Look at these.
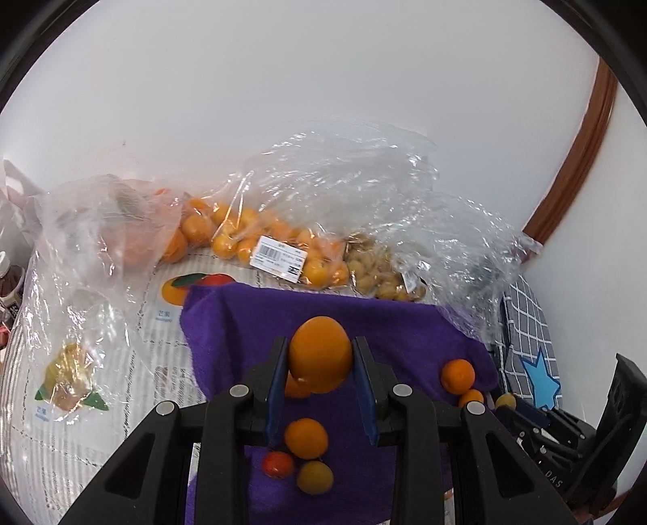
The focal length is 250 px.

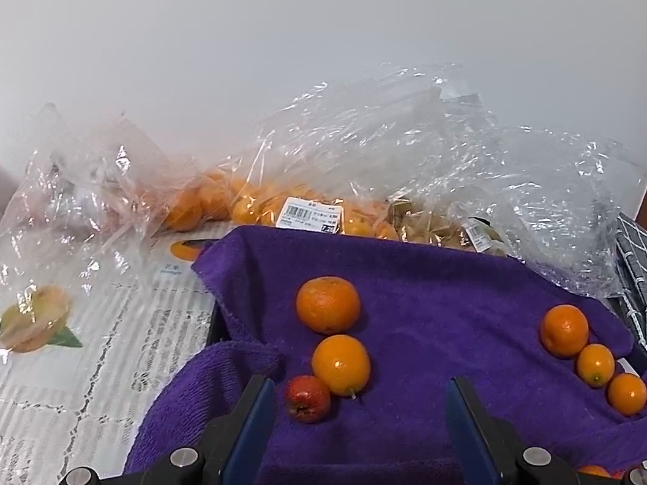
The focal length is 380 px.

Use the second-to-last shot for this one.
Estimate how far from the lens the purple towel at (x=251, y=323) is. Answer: 21.5 cm.
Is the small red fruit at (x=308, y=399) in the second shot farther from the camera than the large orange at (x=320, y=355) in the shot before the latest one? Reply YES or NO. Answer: YES.
